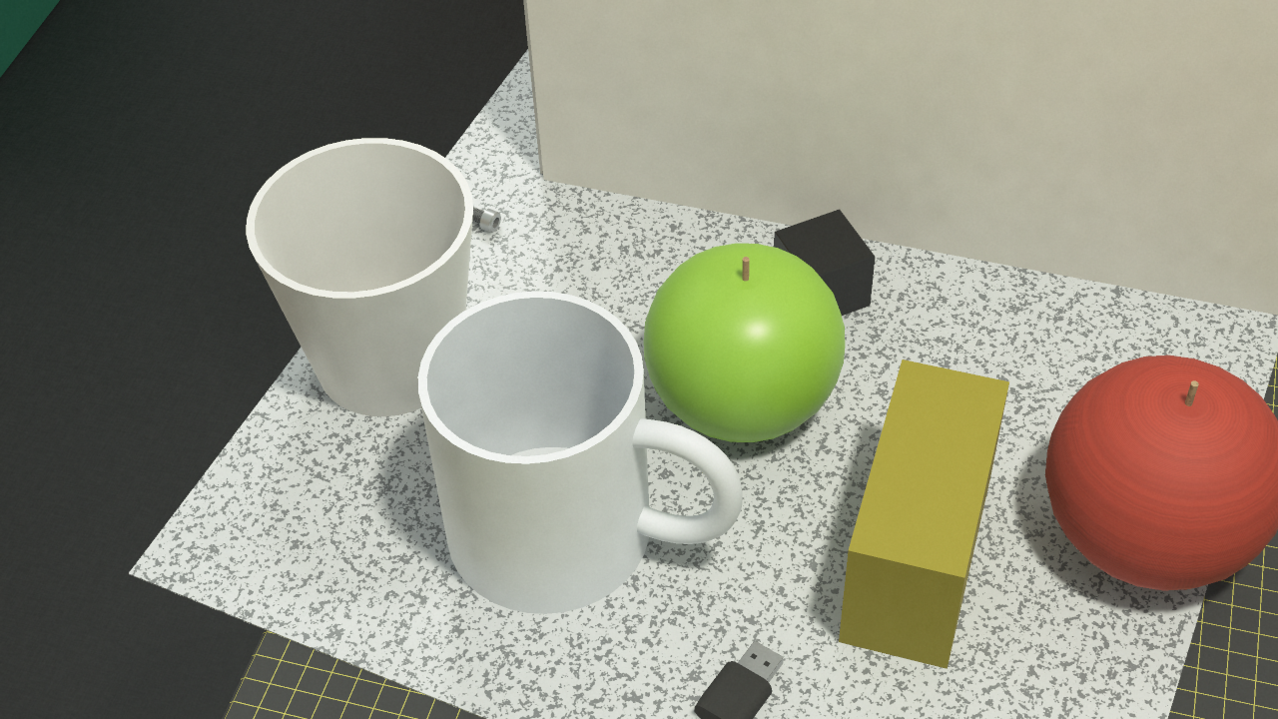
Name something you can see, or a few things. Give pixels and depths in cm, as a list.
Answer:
- plug [741, 685]: 60.6 cm
- cup [365, 244]: 71.0 cm

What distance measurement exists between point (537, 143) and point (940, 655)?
29.2 centimetres

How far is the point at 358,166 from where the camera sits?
2.254 feet

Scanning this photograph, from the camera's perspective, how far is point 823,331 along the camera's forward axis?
25.44 inches

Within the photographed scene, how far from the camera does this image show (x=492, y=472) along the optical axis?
1.893 ft

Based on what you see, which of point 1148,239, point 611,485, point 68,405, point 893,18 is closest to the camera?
point 611,485

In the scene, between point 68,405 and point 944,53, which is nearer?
point 944,53

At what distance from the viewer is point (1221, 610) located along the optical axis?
0.631m

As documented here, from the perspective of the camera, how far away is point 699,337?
639 millimetres

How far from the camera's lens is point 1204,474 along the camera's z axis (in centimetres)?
58.3

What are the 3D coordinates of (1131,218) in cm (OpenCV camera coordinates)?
(19.4, -5.6, 70.4)

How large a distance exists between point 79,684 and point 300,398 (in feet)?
2.932

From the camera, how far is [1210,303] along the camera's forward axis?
0.725 metres

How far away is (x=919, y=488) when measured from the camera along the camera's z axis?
59.9 cm

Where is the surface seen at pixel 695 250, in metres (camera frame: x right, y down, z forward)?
(0.024, -0.046, 0.753)

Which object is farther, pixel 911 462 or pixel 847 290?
pixel 847 290

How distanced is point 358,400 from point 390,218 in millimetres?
74

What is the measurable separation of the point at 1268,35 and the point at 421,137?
1.384m
